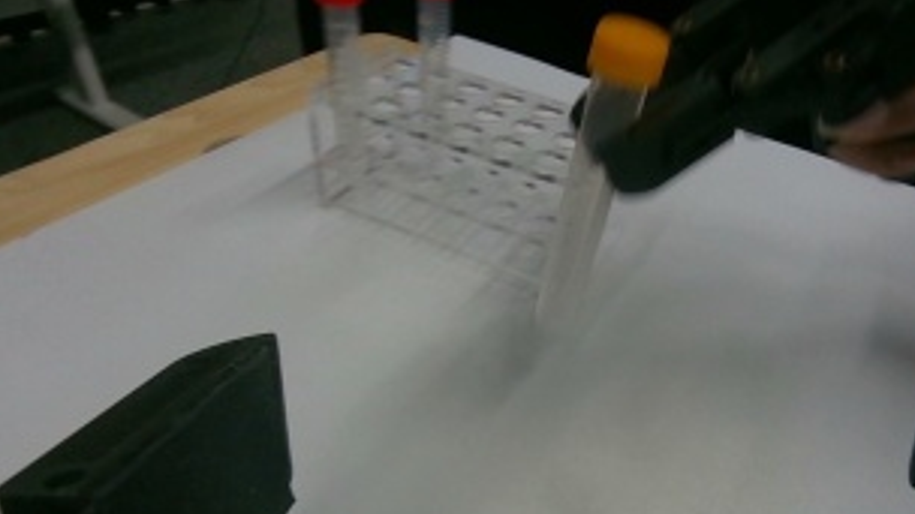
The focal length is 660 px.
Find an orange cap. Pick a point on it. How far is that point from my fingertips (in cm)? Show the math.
Where the fingertips would meet: pixel (594, 381), depth ≈ 11.4 cm
Orange cap: pixel (630, 40), depth ≈ 17.7 cm
Ahead = object depth − fingertip depth = 17.7 − 11.4 = 6.3 cm
Right of the fingertips ≈ 1.5 cm
Down from the fingertips ≈ -8.8 cm
Total distance = √(ahead² + right² + down²) = √(6.3² + 1.5² + (-8.8)²) = 10.9 cm
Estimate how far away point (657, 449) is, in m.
0.291
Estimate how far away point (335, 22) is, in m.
0.319
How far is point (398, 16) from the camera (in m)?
1.471
